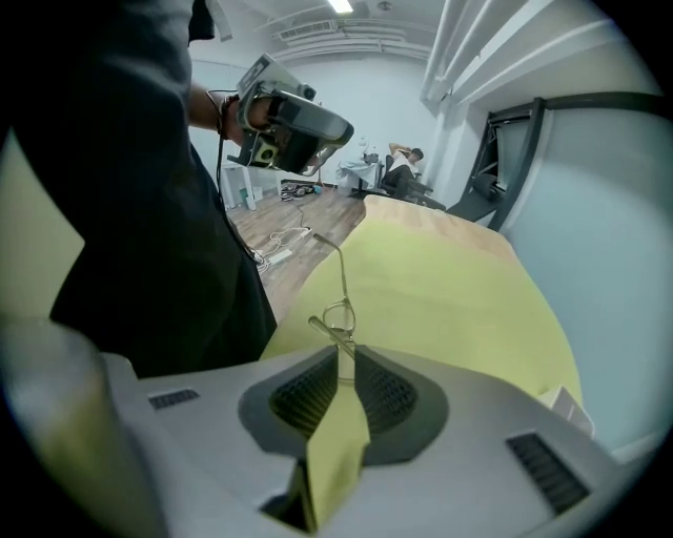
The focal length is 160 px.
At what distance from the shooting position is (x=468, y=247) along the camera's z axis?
1.587 ft

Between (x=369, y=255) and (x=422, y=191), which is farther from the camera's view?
(x=422, y=191)

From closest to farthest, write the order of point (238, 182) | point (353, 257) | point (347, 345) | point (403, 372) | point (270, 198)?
1. point (403, 372)
2. point (347, 345)
3. point (353, 257)
4. point (238, 182)
5. point (270, 198)

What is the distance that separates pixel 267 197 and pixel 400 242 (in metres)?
2.833

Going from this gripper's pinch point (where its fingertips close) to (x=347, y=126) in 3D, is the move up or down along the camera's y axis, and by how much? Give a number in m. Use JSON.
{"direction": "up", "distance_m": 0.191}

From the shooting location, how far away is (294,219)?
2.030 m

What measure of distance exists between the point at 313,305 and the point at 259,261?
133.2cm

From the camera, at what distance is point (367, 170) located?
2.252m

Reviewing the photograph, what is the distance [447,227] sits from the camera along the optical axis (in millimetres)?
584

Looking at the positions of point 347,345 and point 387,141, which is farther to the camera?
point 387,141

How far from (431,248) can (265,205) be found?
2559 mm

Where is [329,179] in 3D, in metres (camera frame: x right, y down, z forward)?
(-0.235, -1.688, 2.844)

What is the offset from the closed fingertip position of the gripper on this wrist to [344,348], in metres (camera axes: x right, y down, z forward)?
(0.011, 0.073, 0.121)

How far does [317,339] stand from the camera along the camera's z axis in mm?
233

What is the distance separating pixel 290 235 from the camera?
1741mm

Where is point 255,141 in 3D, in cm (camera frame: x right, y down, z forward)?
(-10.8, -15.5, 15.2)

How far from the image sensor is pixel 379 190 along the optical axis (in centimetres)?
241.4

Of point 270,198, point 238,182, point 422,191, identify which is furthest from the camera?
point 270,198

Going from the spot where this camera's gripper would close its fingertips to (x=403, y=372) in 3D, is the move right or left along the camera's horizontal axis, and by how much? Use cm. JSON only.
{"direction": "right", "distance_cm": 3.7}

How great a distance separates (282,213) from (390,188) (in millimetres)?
1599

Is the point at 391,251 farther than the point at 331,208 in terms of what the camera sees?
No

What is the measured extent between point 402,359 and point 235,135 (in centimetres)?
31.1

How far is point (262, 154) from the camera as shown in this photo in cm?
17.4

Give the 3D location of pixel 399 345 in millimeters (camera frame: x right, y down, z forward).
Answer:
(92, 128, 232)

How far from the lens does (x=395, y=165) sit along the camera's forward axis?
2057mm

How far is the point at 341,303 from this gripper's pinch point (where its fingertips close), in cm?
17.6

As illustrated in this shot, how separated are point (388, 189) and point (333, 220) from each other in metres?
0.938
